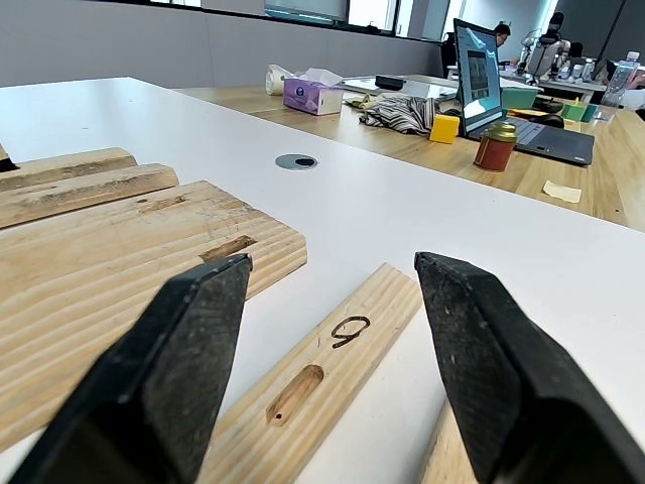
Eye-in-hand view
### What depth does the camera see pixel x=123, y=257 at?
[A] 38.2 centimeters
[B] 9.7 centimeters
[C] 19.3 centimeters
[C] 19.3 centimeters

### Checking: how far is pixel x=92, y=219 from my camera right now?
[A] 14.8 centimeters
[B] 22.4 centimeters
[B] 22.4 centimeters

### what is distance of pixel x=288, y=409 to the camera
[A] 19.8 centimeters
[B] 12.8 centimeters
[B] 12.8 centimeters

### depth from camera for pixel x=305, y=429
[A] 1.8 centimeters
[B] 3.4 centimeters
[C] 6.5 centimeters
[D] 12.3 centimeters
[D] 12.3 centimeters

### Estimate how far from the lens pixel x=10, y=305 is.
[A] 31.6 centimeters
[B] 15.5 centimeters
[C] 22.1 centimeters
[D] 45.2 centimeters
[B] 15.5 centimeters

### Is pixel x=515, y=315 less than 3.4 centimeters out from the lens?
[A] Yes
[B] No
[B] No

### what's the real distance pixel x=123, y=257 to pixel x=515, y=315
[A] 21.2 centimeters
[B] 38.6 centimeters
[A] 21.2 centimeters

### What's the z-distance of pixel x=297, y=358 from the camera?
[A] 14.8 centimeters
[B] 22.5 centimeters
[A] 14.8 centimeters

